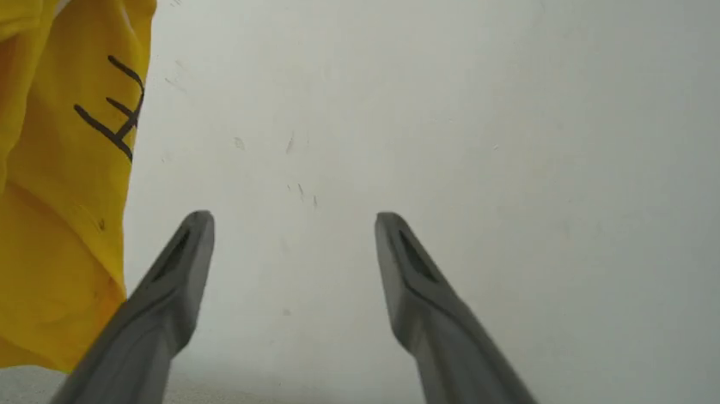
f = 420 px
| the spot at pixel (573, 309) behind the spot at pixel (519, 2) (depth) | 0.071 m |
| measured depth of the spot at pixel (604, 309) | 0.489 m |
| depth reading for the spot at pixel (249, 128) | 0.478 m |
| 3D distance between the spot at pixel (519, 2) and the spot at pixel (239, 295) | 0.451 m |
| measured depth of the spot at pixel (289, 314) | 0.532 m |
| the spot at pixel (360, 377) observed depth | 0.540 m |
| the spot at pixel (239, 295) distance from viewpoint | 0.534 m |
